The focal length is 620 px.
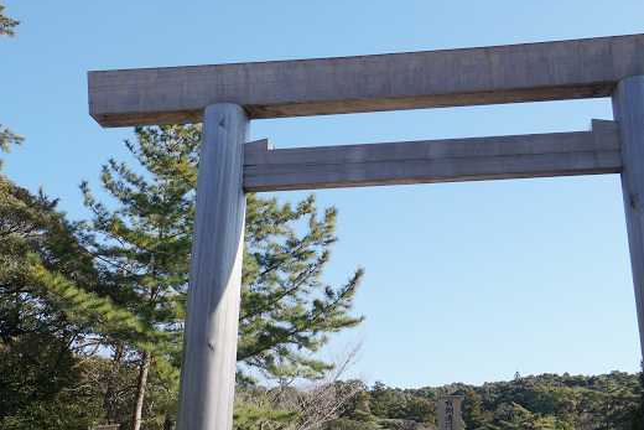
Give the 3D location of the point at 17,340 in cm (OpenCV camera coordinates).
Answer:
(-731, 308, 1561)

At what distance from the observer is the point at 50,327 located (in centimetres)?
1605

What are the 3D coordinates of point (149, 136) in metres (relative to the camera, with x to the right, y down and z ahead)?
(-3.93, -1.74, 15.19)

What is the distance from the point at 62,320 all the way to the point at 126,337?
408 centimetres

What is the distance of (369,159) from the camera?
5407 mm

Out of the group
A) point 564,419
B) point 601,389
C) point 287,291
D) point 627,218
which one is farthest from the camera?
point 601,389

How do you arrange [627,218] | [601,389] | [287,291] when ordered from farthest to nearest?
1. [601,389]
2. [287,291]
3. [627,218]

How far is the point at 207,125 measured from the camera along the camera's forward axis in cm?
575

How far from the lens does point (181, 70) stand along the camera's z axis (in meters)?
5.91

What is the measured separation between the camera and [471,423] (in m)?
47.2

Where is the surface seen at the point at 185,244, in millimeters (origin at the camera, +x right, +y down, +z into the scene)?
(-2656, 624, 12605)

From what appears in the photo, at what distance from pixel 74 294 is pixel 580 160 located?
9.31m

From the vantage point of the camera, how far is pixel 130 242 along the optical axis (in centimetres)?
1382

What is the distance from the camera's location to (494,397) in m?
63.4

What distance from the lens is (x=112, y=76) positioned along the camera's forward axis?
6.00 metres

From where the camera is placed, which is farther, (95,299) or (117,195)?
(117,195)

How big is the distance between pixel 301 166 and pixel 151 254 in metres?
8.45

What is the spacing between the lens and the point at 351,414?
36264 millimetres

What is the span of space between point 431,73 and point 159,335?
8469 mm

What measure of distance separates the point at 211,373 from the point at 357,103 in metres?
2.62

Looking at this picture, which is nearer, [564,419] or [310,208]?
[310,208]

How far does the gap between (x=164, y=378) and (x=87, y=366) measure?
191 inches

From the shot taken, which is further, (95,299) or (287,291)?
(287,291)
